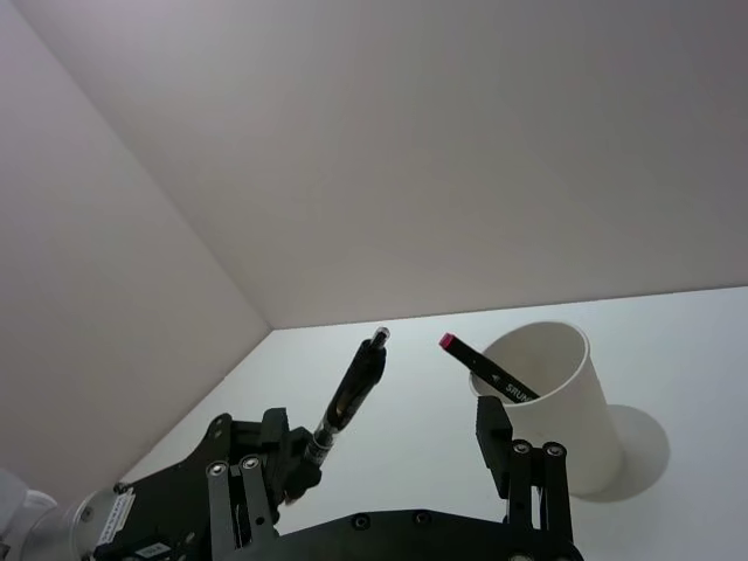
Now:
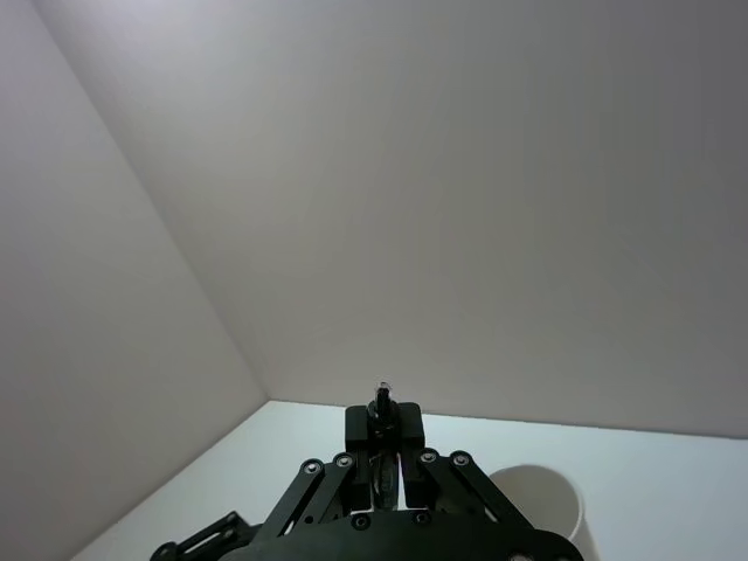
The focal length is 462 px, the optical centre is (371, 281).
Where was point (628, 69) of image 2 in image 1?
out of view
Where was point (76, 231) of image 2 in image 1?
[50, 182]
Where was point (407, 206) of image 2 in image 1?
[391, 106]
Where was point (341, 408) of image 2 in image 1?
[344, 326]
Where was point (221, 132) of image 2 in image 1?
[186, 55]
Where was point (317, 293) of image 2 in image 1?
[307, 214]
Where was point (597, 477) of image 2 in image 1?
[594, 341]
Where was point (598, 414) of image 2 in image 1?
[591, 287]
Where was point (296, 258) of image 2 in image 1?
[282, 181]
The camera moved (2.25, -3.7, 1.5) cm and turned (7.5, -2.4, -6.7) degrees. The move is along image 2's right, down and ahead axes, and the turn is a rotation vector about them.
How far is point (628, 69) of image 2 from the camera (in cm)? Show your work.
Same point in image 1: out of view, so can't triangulate
Estimated depth ≈ 32.5 cm
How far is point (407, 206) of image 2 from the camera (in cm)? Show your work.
Same point in image 1: (391, 106)
Lens distortion: small
Without the rotation = (391, 106) rotated by (-7.5, 2.4, 6.7) degrees = (425, 176)
Parallax in y = 176 − 206 = -30 px
Pixels from centre = 176 − 281 = -105 px
Depth = (focal length × move down − pixels from centre × move ahead) ÷ parallax = (462 × (-3.7) − (-105) × 1.5) ÷ (-30) = (-1709.4 − (-157.5)) ÷ (-30) = -1551.9 ÷ (-30) = 51.7 cm
